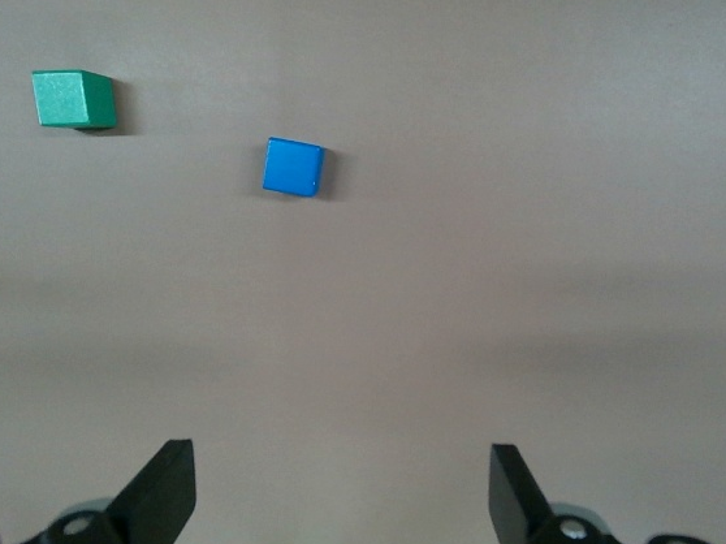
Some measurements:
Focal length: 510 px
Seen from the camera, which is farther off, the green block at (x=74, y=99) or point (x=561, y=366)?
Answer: point (x=561, y=366)
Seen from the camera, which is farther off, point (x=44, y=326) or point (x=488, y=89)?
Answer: point (x=44, y=326)
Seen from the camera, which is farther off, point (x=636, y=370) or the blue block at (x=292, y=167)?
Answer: point (x=636, y=370)
